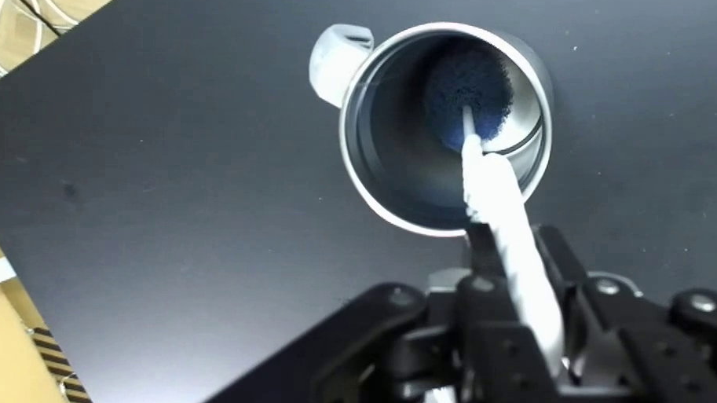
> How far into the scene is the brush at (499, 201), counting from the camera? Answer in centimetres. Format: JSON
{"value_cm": 16.9}
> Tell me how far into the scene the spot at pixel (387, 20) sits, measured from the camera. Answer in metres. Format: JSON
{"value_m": 0.447}
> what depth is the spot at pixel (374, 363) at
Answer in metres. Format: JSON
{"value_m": 0.107}
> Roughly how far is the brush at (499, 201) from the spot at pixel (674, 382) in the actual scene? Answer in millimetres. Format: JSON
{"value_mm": 88}
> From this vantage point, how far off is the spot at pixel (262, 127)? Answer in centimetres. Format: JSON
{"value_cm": 50.1}
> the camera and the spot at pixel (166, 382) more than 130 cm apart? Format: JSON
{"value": false}
